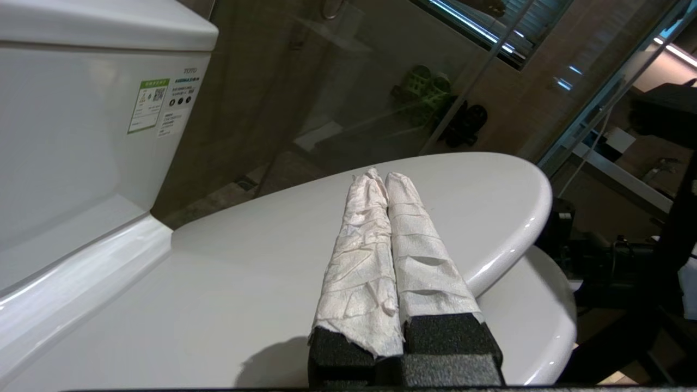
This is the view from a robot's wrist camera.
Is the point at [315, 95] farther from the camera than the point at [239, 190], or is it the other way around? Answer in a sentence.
For the point at [315, 95] versus the point at [239, 190], the deeper object is the point at [239, 190].
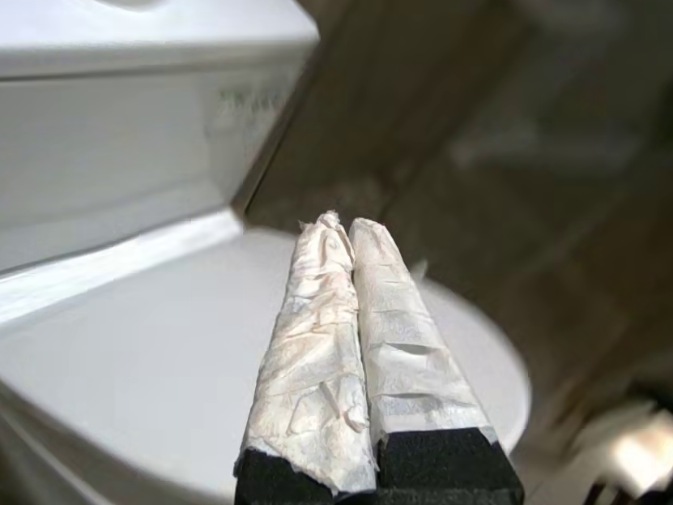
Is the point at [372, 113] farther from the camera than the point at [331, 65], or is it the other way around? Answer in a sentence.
For the point at [372, 113] versus the point at [331, 65], the deeper object is the point at [372, 113].
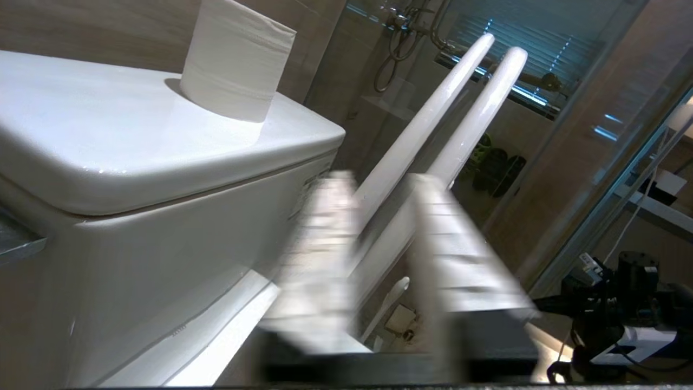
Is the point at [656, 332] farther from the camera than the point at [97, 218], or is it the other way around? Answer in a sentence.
For the point at [656, 332] versus the point at [97, 218], the deeper object is the point at [656, 332].
